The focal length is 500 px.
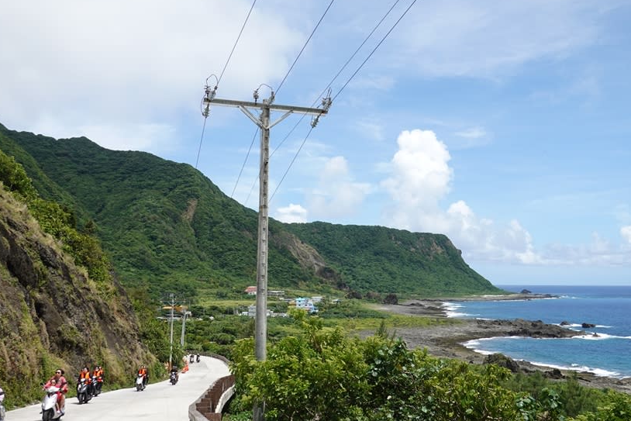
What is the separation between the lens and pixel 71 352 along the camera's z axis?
77.2ft

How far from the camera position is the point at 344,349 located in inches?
347

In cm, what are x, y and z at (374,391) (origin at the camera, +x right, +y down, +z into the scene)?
(104, 322, 886)

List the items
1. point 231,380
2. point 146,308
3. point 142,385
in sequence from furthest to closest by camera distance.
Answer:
point 146,308 > point 142,385 > point 231,380

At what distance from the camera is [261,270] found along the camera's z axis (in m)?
11.1

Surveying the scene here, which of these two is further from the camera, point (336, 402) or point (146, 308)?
point (146, 308)

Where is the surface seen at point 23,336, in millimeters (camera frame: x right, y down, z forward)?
(-11129, 4824, 19122)

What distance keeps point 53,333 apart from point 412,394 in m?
19.8

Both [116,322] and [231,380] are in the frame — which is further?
[116,322]

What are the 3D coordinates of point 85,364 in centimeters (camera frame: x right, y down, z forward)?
(-1112, 743, 2421)

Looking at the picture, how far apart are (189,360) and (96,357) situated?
30060mm

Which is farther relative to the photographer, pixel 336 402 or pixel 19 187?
pixel 19 187

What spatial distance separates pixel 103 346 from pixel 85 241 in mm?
8700

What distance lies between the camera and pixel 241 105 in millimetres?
13074

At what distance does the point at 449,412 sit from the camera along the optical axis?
8251mm

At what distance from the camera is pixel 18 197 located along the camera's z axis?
30.3 m

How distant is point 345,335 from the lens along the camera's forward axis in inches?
381

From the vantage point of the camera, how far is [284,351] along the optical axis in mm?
8891

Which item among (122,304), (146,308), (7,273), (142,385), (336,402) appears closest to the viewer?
(336,402)

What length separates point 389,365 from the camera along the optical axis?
28.9ft

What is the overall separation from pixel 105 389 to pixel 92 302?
6.26m

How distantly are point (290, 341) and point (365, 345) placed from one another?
1362 millimetres

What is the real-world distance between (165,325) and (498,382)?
71420 mm
